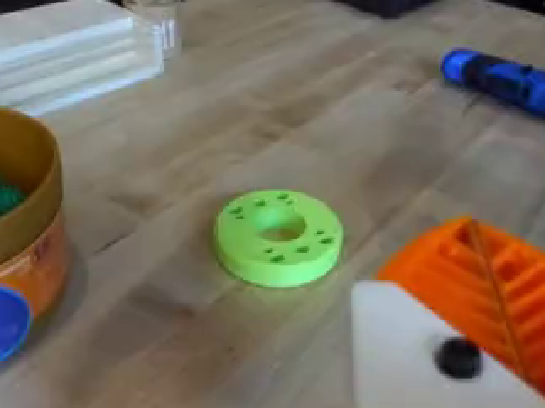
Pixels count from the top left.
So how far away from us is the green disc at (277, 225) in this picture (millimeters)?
438 millimeters
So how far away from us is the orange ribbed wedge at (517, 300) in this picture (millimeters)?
134 millimeters
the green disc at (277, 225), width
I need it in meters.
0.085 meters
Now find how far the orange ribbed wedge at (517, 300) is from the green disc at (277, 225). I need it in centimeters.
31.3 centimeters
